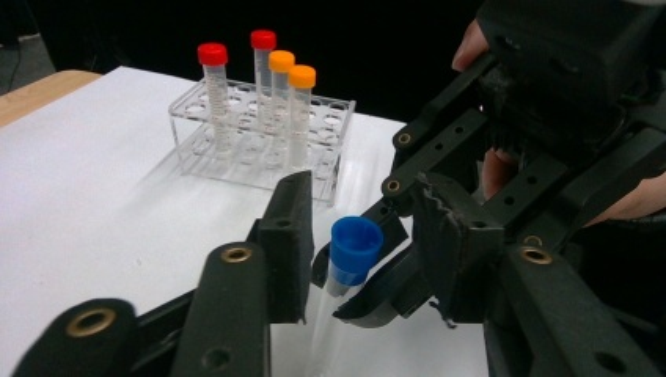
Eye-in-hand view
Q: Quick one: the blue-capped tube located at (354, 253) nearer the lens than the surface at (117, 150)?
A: Yes
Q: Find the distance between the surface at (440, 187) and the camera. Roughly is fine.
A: 9 cm
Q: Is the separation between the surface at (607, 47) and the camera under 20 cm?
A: Yes
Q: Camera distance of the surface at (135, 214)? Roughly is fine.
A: 29 cm
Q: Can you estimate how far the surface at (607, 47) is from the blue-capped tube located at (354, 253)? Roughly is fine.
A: 8 cm
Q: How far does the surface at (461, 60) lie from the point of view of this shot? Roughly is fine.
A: 15 cm
